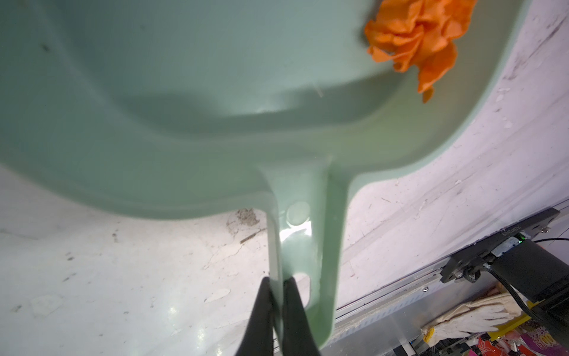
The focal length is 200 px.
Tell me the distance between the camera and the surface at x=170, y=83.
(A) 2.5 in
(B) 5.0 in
A
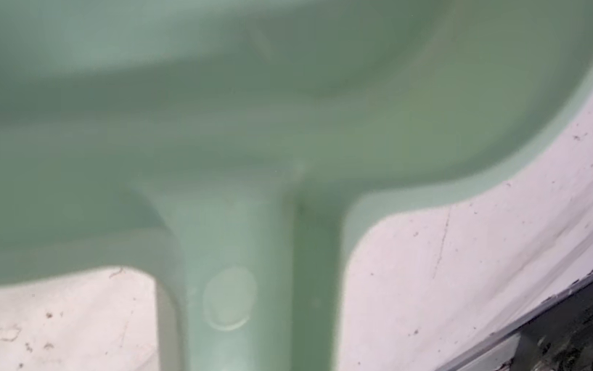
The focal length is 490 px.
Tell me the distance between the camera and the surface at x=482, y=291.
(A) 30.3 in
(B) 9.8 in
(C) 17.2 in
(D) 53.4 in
B
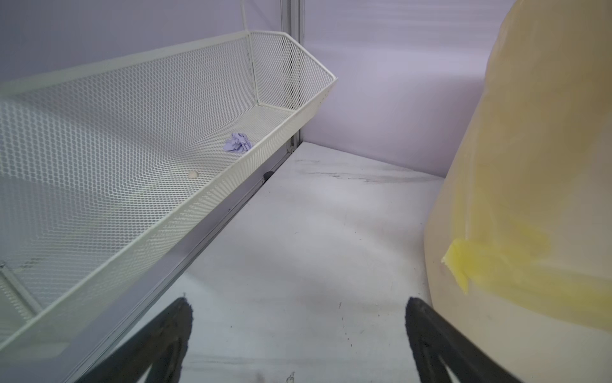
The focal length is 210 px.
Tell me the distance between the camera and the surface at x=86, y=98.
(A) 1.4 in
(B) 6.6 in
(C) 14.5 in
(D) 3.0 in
B
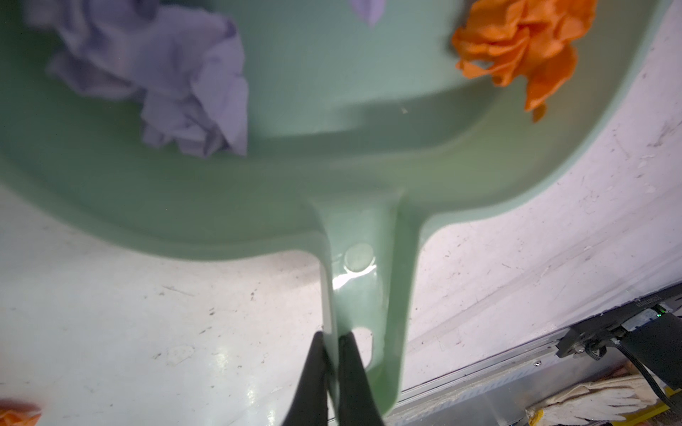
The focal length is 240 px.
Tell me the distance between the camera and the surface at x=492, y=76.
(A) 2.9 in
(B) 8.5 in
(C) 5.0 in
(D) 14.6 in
A
